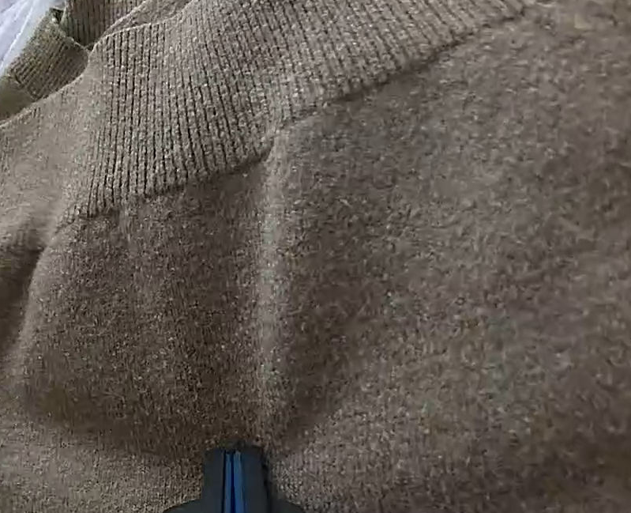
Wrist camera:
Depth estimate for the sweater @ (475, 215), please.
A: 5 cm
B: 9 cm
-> B: 9 cm
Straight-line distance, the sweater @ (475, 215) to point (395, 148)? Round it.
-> 2 cm
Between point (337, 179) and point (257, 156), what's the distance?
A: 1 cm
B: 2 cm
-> B: 2 cm
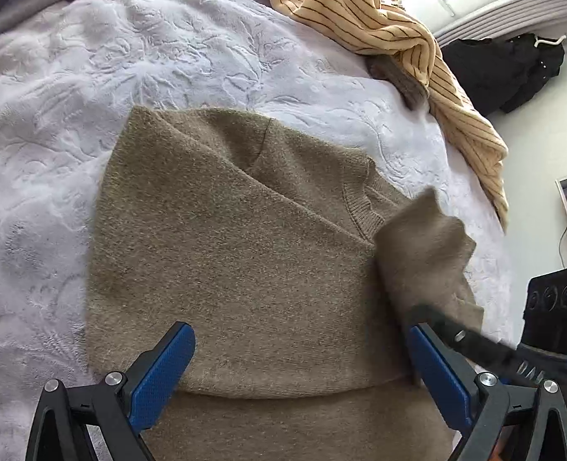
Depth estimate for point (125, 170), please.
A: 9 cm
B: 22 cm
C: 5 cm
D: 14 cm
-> D: 14 cm
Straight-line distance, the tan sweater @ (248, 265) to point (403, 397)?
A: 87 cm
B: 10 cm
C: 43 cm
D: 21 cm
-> D: 21 cm
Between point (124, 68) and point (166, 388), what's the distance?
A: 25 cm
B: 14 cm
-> A: 25 cm
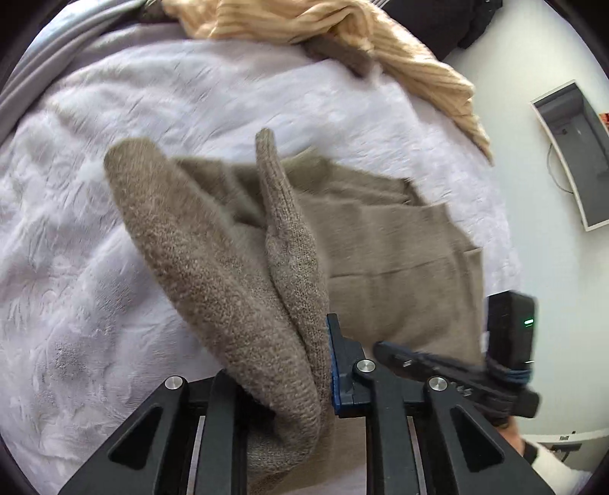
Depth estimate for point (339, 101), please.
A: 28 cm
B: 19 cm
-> A: 28 cm
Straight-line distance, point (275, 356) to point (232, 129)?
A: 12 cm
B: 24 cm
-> B: 24 cm
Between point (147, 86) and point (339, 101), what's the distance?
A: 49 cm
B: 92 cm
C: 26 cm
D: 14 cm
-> C: 26 cm
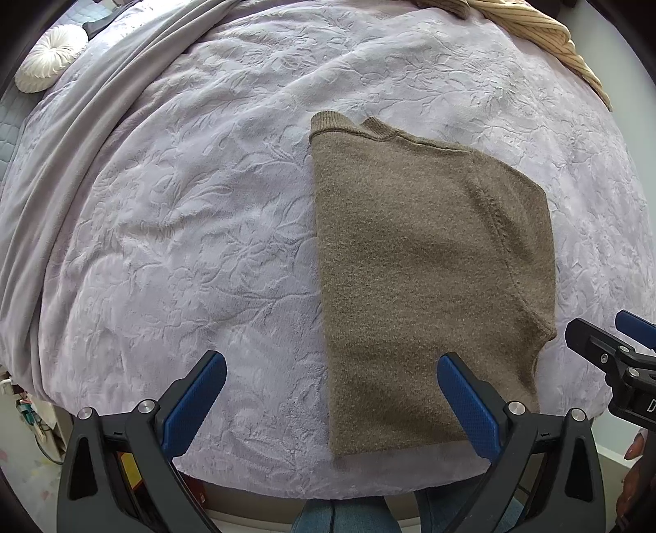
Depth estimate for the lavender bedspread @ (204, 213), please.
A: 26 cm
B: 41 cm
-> A: 26 cm
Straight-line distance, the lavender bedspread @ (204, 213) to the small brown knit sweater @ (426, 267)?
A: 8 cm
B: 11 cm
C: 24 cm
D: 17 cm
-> C: 24 cm
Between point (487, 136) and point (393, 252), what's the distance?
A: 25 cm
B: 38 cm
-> A: 25 cm
